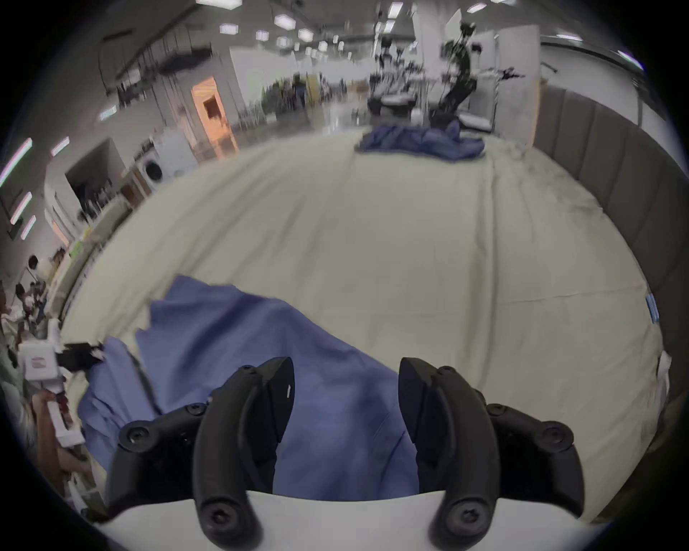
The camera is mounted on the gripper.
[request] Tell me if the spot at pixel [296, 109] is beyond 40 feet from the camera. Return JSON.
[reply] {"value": false}
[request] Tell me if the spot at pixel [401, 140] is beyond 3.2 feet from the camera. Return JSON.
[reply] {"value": false}
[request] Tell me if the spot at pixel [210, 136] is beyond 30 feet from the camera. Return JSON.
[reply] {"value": false}
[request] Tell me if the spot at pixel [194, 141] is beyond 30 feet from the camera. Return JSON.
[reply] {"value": false}
